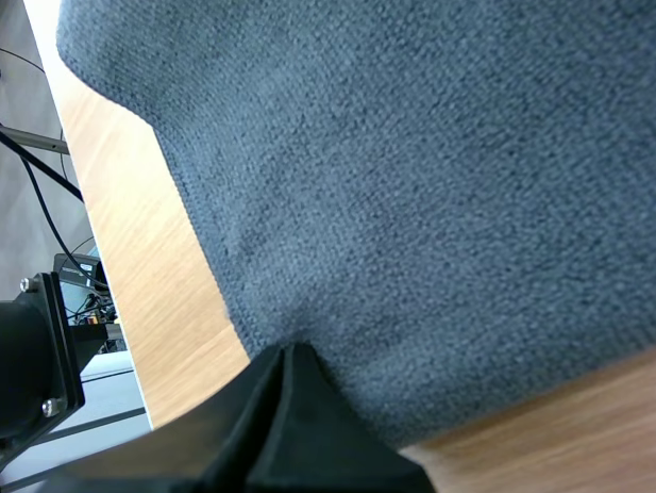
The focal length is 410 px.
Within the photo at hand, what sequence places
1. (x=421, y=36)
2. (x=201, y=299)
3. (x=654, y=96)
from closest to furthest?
(x=654, y=96) → (x=421, y=36) → (x=201, y=299)

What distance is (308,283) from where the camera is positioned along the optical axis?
0.105m

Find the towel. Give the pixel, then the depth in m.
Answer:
[438, 152], 0.090 m

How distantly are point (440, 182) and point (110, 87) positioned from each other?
110 mm

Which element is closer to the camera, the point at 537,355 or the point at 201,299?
the point at 537,355

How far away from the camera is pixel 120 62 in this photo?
0.128 m

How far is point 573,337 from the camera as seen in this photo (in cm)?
7.5

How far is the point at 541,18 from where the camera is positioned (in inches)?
3.13

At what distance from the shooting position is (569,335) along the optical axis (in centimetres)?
7.5

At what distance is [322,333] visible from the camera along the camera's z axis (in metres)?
0.104

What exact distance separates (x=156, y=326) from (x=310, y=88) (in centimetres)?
11.1

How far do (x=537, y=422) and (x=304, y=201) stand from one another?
0.074 meters

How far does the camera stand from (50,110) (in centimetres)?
178.9

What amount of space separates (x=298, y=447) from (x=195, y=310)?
10.0 cm

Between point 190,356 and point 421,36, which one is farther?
point 190,356

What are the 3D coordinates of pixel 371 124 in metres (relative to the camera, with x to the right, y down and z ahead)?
(0.010, -0.029, 0.098)

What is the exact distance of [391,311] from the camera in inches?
3.69

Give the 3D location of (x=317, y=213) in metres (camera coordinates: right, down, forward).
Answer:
(-0.003, -0.008, 0.104)
